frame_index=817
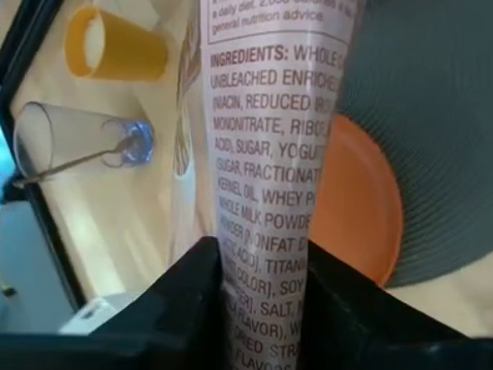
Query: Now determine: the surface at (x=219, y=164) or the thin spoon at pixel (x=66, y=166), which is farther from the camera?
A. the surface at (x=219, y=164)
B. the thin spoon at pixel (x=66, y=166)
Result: B. the thin spoon at pixel (x=66, y=166)
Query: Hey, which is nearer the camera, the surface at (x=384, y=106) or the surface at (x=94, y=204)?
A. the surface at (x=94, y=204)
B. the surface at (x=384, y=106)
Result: B. the surface at (x=384, y=106)
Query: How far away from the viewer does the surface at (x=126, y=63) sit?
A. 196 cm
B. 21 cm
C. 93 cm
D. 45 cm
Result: D. 45 cm
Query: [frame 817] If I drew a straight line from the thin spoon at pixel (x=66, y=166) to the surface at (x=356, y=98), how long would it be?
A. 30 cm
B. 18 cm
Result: A. 30 cm
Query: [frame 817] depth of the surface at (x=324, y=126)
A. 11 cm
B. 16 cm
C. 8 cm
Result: C. 8 cm
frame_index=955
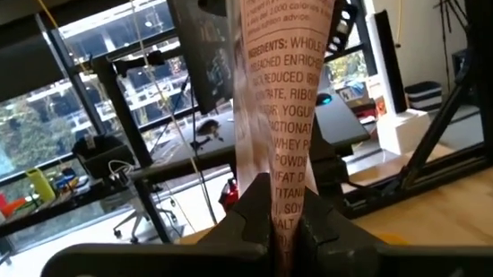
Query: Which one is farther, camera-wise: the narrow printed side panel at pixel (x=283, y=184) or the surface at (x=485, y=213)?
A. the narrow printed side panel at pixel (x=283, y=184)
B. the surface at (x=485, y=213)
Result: B. the surface at (x=485, y=213)
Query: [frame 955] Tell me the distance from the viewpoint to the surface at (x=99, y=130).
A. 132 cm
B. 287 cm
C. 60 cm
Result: B. 287 cm
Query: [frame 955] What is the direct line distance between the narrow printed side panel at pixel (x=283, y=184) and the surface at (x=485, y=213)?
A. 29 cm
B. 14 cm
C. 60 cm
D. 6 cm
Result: C. 60 cm
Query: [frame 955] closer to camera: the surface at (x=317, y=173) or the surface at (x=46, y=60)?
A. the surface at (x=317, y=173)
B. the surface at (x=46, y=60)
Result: A. the surface at (x=317, y=173)
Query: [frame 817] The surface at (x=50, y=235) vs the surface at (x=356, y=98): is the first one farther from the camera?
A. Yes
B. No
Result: A. Yes
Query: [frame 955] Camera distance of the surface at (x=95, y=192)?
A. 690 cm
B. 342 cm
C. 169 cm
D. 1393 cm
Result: C. 169 cm
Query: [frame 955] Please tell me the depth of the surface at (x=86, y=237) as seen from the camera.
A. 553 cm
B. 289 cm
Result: B. 289 cm
